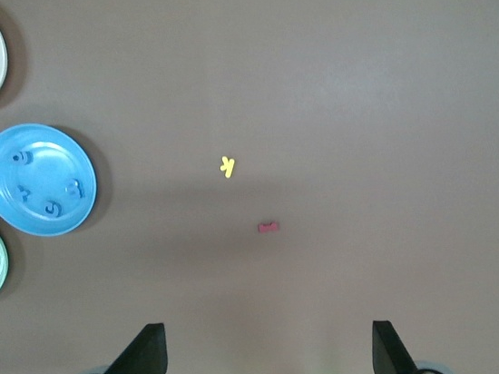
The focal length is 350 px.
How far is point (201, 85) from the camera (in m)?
0.601
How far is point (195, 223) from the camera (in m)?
0.651
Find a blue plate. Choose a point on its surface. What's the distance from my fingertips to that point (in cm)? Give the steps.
Where the fingertips would meet: pixel (269, 328), depth ≈ 16.4 cm
Blue plate: pixel (47, 173), depth ≈ 62.7 cm
Forward = object depth - fingertip depth = 62.7 - 16.4 = 46.3 cm
Right of the fingertips ≈ -43.0 cm
Down from the fingertips ≈ -10.7 cm
Total distance = sqrt(forward^2 + right^2 + down^2) = sqrt(46.3^2 + (-43.0)^2 + (-10.7)^2) = 64.1 cm
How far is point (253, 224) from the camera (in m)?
0.651
